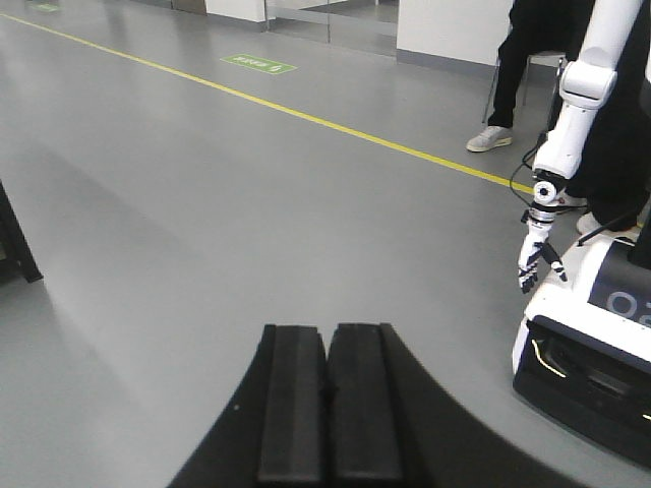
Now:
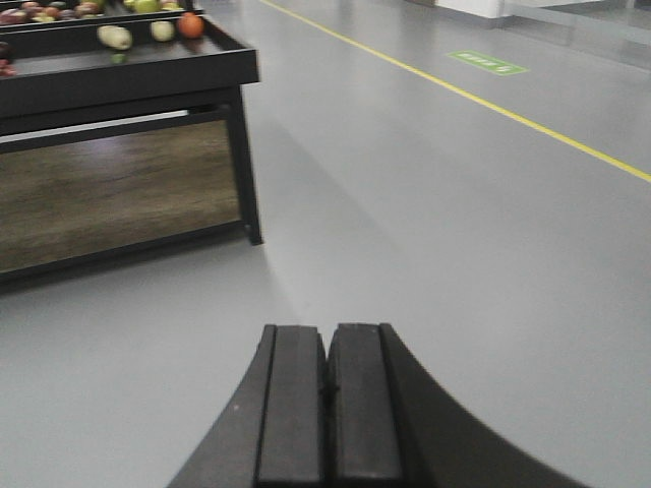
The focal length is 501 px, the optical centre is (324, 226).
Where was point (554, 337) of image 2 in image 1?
[338, 298]
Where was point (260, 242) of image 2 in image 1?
[39, 277]
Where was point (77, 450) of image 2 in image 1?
out of view
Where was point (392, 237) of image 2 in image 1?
[186, 242]
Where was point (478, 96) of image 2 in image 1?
[256, 96]
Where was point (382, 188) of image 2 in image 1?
[172, 197]
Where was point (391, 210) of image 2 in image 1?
[182, 217]
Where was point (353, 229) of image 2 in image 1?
[145, 243]
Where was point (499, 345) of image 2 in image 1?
[294, 317]
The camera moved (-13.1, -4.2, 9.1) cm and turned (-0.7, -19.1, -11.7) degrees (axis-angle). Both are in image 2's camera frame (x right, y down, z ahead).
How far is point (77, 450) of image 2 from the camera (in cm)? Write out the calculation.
Match in image 1: out of view, so can't triangulate
Depth ≈ 117.7 cm
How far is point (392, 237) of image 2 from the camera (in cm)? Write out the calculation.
Match in image 1: (186, 242)
Lens distortion: small
With the camera's turn undone = (186, 242) rotated by (0.7, 19.1, 11.7) degrees = (356, 225)
Parallax in x = 356 − 392 = -36 px
Pixels from centre = 356 − 324 = 32 px
Depth = (focal length × move right − pixels from centre × move ahead) / parallax = (501 × (-13.1) − 32 × 9.1) / (-36) = (-6563.1 − 291.2) / (-36) = -6854.3 / (-36) = 190.4 cm
